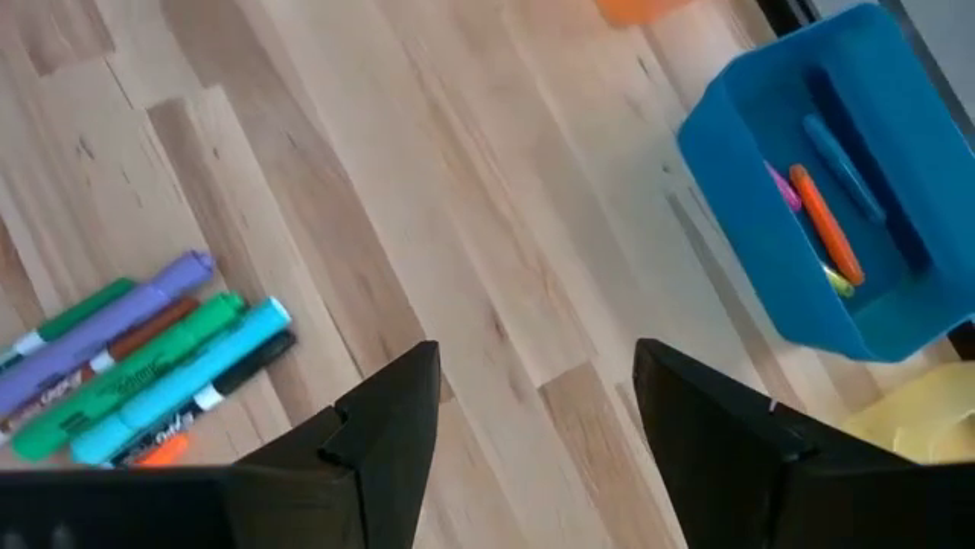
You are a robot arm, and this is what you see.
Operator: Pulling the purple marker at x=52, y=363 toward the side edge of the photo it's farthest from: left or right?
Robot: Right
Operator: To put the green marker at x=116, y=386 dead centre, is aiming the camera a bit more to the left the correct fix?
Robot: Yes
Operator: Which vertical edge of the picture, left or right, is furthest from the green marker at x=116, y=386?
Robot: Right
